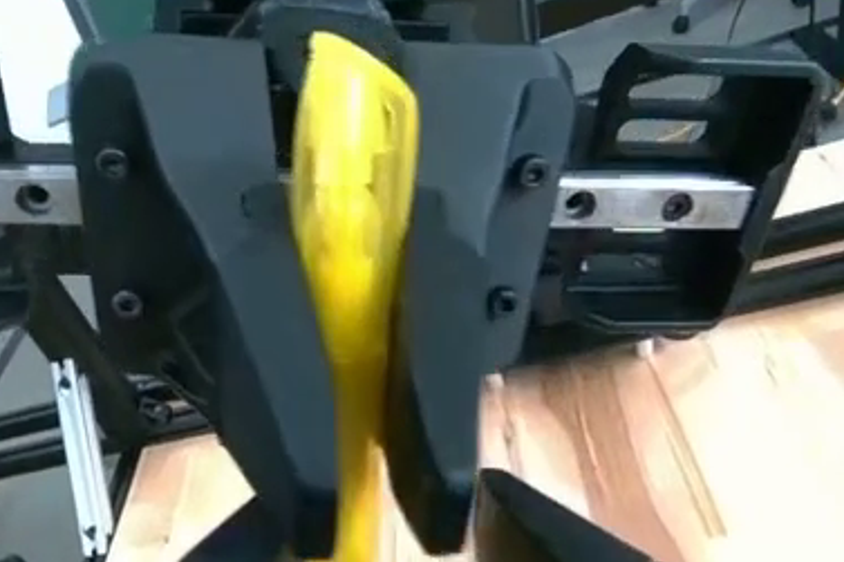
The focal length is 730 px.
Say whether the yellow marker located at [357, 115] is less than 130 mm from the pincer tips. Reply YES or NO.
YES
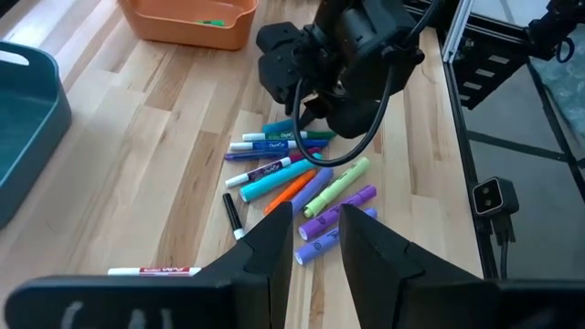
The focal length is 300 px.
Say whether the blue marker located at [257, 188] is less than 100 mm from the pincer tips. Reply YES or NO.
NO
